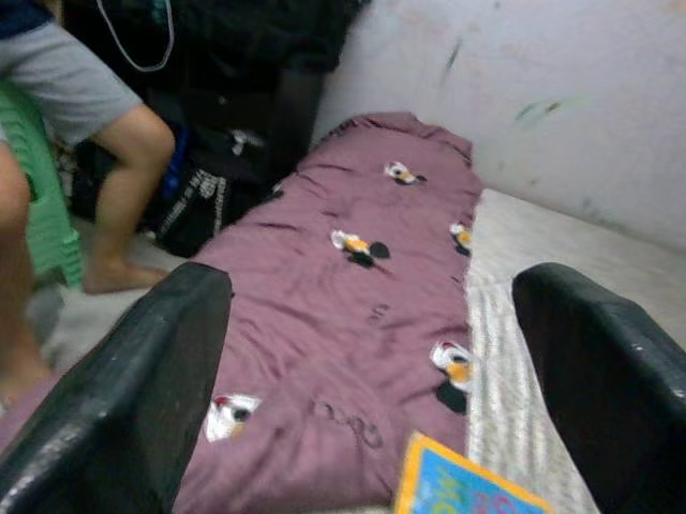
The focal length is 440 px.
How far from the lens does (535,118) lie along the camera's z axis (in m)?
1.391

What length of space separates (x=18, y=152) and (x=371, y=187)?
0.794 meters

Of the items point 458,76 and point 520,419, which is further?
point 458,76

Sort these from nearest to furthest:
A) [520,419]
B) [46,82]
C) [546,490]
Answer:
[546,490] < [520,419] < [46,82]

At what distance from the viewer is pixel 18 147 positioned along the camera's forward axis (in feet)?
3.043

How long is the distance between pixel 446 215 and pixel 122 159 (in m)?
0.780

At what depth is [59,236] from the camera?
1.063m

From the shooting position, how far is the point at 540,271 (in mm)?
95

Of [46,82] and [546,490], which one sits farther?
[46,82]

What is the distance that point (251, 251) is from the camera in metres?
0.796

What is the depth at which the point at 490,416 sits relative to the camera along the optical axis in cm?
61.5

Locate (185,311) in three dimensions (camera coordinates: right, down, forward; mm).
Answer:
(-27, 10, 74)

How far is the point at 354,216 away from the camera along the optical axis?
99.5 cm

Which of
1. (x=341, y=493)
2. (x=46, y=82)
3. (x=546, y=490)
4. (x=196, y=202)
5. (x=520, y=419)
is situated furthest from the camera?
(x=196, y=202)

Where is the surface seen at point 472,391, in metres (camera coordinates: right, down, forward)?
(0.189, 0.205, 0.645)

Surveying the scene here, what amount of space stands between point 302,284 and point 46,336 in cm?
68.0

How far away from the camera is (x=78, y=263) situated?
3.741 feet

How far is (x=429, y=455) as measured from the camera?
49.3 centimetres

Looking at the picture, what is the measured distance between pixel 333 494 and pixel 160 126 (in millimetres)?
889

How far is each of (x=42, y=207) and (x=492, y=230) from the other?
111.0 cm

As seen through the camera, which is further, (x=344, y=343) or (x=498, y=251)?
(x=498, y=251)

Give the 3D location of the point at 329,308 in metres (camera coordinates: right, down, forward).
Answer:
(-0.022, 0.090, 0.695)

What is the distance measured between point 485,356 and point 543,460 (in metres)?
0.186
